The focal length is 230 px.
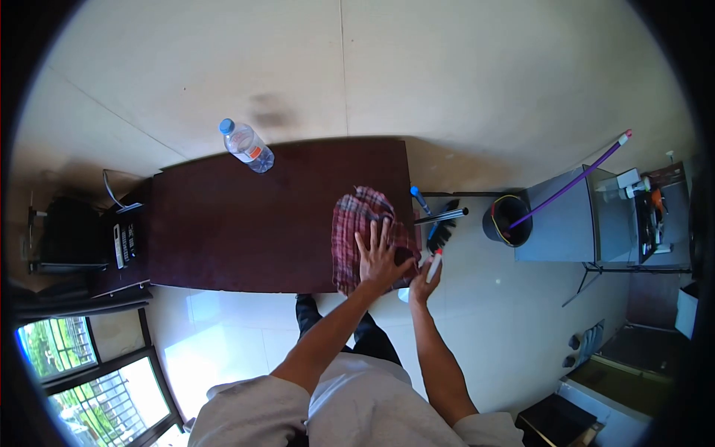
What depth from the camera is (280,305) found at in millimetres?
2113

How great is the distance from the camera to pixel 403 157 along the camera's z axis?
0.60 m

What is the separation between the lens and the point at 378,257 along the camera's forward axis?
54.4 cm

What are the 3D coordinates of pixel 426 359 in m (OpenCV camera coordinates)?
(0.148, 0.281, 0.420)

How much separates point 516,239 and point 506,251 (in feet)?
0.40

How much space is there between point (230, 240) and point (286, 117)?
369 mm

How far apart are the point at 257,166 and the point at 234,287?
13.38 inches

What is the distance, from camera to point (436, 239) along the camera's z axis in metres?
1.33

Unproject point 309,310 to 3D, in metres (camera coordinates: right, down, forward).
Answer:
(-0.244, 0.425, 1.115)

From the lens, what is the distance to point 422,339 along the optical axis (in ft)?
1.48

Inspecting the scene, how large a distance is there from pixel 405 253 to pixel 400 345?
0.41 metres

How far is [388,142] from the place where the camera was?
0.60m

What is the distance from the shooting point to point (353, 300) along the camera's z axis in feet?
1.48

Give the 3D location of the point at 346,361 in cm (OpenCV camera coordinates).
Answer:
(-2.5, 32.4, 49.3)

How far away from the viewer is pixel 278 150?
60.5 centimetres

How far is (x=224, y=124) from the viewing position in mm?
359

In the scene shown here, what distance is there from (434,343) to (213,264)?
619 mm

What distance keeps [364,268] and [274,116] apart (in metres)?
0.43
